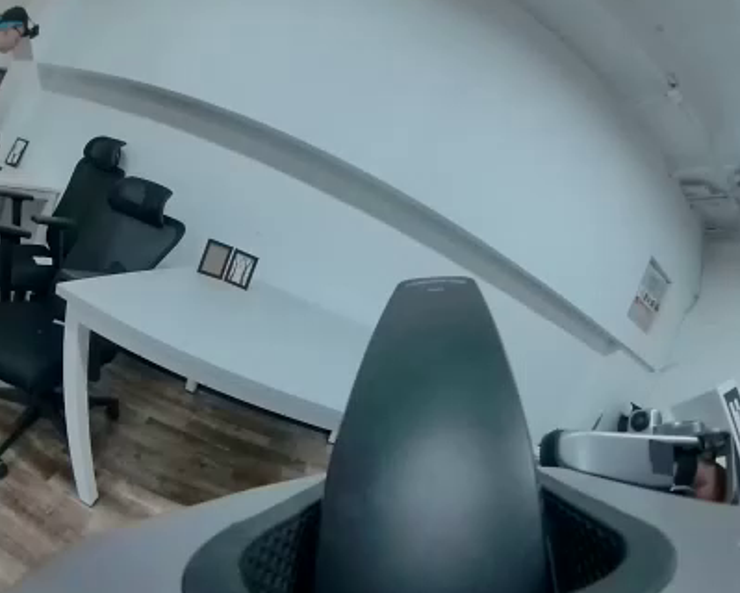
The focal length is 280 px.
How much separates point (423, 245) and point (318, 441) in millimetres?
1203

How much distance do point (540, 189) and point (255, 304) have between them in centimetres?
150.0

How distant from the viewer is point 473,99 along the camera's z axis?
1260 mm

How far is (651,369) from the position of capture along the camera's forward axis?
1584 millimetres

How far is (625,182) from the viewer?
135.8cm

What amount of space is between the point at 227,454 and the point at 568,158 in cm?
232.0

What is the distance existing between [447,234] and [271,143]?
100.7cm

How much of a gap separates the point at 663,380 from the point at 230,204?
335.8 cm

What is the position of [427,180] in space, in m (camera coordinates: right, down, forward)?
(0.254, -0.558, 1.293)

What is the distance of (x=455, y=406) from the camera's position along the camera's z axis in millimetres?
88

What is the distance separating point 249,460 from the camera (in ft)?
3.595

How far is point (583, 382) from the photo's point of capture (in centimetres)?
164.7

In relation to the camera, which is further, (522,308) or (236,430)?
(522,308)

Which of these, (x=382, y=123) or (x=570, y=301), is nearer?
(x=382, y=123)

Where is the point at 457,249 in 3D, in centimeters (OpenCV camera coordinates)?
(46.5, -26.9, 148.4)

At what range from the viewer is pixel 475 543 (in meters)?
0.052

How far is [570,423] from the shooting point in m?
1.688

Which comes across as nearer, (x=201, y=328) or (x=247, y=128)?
(x=201, y=328)

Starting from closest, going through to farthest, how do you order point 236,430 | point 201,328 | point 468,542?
1. point 468,542
2. point 201,328
3. point 236,430

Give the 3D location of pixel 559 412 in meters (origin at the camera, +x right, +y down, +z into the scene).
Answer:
(1.411, 0.858, 1.665)

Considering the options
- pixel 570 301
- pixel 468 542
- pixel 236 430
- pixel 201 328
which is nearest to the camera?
pixel 468 542

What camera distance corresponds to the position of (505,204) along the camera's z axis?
1327 millimetres

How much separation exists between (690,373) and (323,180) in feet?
9.856
